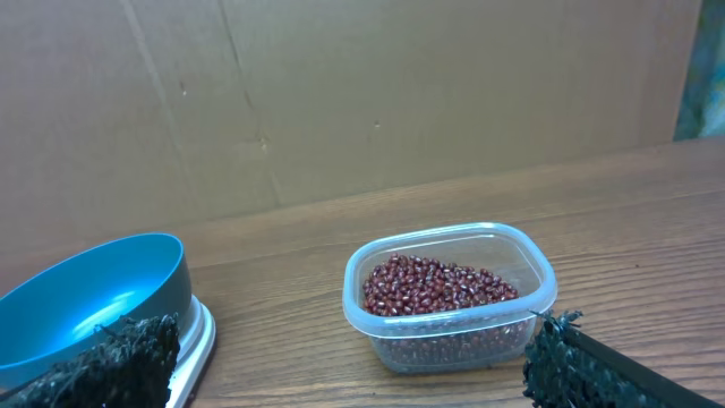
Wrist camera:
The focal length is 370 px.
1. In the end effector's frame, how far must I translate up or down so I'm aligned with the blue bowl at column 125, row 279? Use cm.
down by 16.7
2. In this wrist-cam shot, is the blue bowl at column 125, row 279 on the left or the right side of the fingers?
left
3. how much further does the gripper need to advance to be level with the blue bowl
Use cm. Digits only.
24.9
